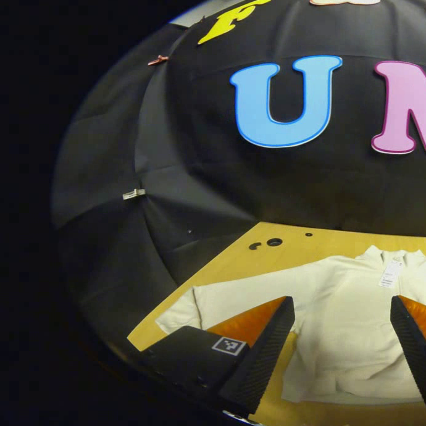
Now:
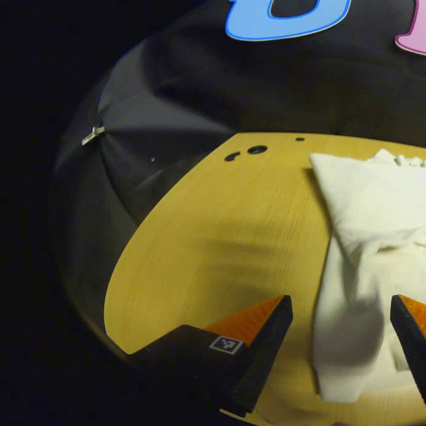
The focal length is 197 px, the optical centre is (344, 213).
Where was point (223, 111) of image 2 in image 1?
[245, 200]
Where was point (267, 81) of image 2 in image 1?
[280, 185]
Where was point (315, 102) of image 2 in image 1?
[318, 204]
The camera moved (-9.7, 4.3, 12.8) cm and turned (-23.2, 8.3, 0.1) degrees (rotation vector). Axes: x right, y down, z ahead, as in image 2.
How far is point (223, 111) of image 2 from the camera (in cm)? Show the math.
Match in image 1: (245, 200)
Lens distortion: too large to triangulate
Estimated depth ~ 40.8 cm
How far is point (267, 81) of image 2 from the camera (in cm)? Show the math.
Match in image 1: (280, 185)
Lens distortion: too large to triangulate
Estimated depth ~ 34.9 cm
